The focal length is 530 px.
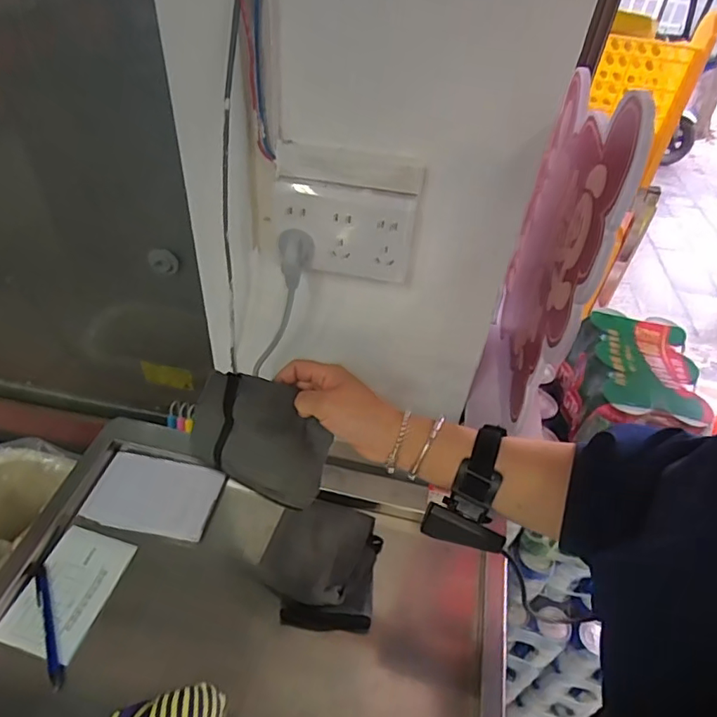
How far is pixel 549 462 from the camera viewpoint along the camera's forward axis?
427 mm

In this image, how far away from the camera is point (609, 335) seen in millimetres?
663

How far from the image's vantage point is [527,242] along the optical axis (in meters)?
0.69

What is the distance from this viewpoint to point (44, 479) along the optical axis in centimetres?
100.1

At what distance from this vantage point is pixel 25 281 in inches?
62.23

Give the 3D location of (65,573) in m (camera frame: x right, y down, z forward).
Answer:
(-0.327, 0.240, 0.595)

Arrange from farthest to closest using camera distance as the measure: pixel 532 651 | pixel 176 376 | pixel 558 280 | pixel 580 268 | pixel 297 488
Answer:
1. pixel 176 376
2. pixel 532 651
3. pixel 297 488
4. pixel 558 280
5. pixel 580 268

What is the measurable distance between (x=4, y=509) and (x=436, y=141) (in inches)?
39.92

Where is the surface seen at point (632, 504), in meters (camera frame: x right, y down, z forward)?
(0.188, 0.100, 0.366)

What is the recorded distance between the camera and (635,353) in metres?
0.64

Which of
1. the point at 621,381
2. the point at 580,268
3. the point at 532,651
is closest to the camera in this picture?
the point at 580,268

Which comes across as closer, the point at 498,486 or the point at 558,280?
the point at 498,486

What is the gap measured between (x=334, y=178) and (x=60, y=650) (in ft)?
1.78

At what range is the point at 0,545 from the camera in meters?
0.98

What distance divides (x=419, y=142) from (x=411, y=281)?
155 millimetres

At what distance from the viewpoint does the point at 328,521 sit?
2.078 feet

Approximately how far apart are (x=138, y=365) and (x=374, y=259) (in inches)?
34.51

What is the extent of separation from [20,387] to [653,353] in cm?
140.7

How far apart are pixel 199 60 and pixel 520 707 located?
4.016 ft

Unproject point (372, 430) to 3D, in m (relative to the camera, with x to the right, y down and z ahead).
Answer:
(0.012, 0.063, 0.466)

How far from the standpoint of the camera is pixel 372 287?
0.57m

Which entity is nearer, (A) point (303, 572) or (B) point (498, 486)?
(B) point (498, 486)
